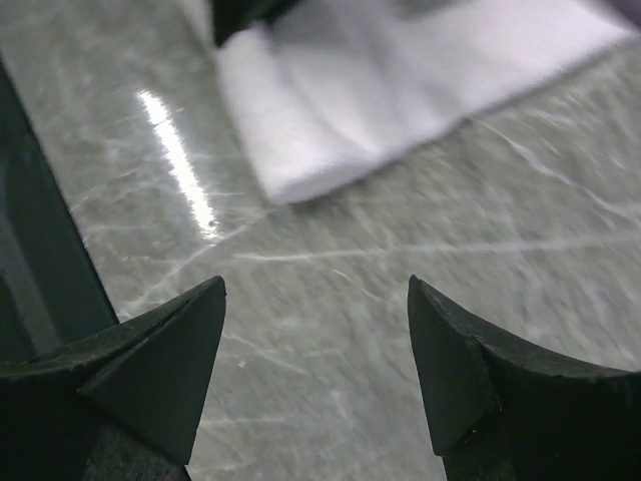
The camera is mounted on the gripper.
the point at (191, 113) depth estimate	0.31 m.
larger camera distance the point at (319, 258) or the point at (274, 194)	The point at (319, 258).
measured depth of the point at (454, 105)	0.31 m.
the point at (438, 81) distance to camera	0.31 m.
